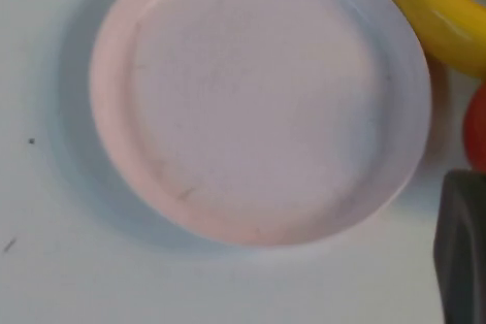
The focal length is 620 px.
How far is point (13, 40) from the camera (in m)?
0.339
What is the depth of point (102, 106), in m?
0.320
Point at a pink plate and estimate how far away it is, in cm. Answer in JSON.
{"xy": [261, 78], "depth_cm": 34.6}
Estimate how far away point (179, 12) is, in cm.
35.7
